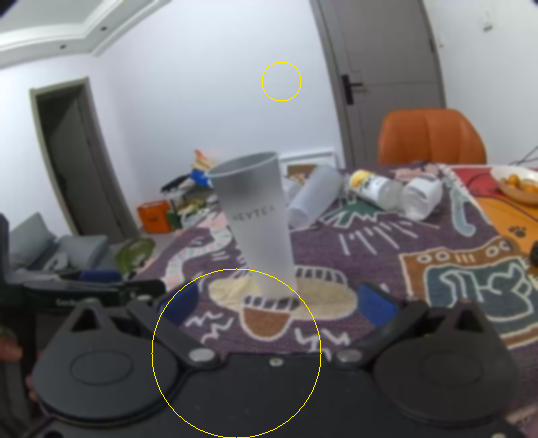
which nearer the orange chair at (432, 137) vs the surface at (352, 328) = The surface at (352, 328)
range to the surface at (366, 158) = 177.9 cm
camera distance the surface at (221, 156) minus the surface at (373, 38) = 76.4 cm
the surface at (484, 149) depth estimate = 67.0 cm
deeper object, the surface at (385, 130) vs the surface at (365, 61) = The surface at (365, 61)
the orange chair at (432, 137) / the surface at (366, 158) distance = 98.4 cm
